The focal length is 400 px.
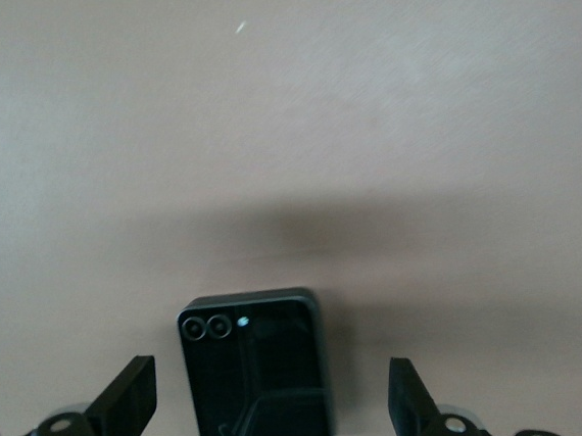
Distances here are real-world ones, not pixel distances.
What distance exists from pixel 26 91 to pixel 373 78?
17.7 centimetres

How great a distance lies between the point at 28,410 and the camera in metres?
0.237

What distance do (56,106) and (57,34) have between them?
3.5 cm

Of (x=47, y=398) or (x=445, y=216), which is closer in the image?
(x=445, y=216)

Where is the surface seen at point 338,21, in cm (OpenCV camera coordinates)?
(2.2, -8.9, 17.9)

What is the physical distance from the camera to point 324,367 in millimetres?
191

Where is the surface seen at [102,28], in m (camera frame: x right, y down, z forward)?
(-0.093, -0.093, 0.195)

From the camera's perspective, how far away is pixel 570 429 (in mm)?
192

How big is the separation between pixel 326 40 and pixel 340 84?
21mm

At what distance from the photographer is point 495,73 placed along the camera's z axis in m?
0.173

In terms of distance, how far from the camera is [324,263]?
198 millimetres

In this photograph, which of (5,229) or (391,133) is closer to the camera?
(391,133)

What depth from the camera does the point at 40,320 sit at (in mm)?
226

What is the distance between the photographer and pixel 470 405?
7.76 inches

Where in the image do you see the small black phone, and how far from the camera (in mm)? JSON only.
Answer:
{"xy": [256, 369], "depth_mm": 196}

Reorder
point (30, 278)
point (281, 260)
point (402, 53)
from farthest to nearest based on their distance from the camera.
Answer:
point (30, 278) → point (281, 260) → point (402, 53)

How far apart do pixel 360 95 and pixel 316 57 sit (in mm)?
27

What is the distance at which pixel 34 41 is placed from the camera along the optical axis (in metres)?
0.201
